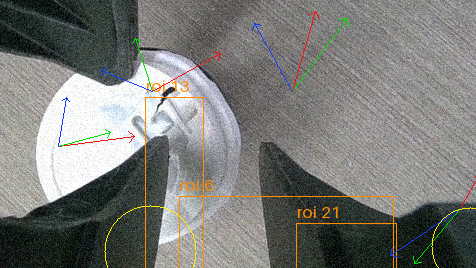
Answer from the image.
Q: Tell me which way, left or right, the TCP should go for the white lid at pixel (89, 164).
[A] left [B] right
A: A
